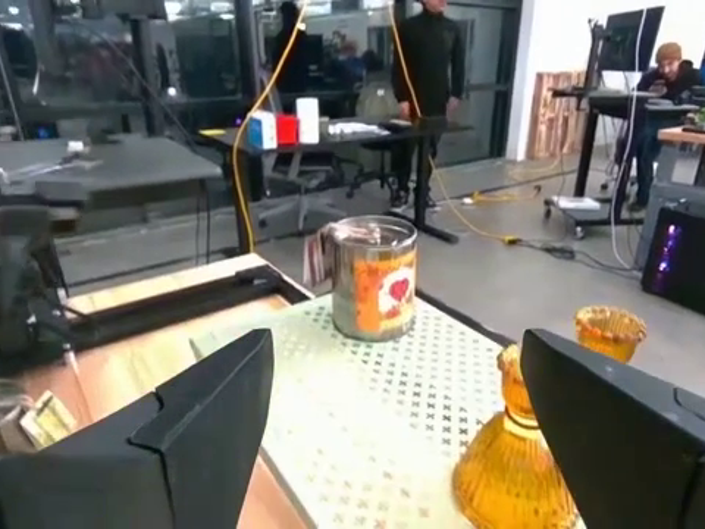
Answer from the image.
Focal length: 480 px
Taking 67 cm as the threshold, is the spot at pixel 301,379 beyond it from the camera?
Nope.

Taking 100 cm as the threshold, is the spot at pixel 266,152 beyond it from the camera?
Yep.

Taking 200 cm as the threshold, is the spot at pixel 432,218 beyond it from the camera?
Yep.

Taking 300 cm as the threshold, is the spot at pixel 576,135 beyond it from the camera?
Yep.

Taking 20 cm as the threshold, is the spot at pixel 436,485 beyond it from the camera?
Yep.

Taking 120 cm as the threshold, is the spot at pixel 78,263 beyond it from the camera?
Yep.

